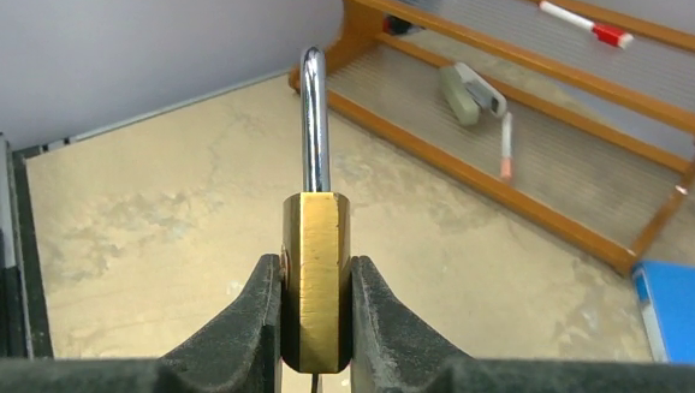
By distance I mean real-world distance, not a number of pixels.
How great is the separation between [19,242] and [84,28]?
29.6cm

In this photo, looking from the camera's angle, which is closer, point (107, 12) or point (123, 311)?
point (123, 311)

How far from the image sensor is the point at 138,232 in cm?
58.2

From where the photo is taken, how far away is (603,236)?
526mm

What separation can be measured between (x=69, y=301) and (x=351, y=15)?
53.3 cm

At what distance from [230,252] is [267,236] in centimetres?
4.4

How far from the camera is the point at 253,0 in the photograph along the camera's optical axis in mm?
773

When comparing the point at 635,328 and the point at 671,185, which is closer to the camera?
the point at 635,328

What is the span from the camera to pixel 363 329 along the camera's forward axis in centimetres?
9.3

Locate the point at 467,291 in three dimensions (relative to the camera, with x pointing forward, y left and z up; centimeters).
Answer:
(51.4, -11.6, -9.3)

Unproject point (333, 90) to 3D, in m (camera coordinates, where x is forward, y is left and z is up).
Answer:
(0.759, 0.021, 0.152)

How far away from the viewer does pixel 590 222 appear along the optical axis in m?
0.568

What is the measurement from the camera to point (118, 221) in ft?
1.954

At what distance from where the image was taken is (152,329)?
49.2cm

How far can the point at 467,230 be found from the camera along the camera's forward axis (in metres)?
0.570

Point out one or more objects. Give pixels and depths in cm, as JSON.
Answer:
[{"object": "brass padlock", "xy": [315, 275], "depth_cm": 11.6}]

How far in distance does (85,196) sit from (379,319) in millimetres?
627

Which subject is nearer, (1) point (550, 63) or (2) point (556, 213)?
(1) point (550, 63)
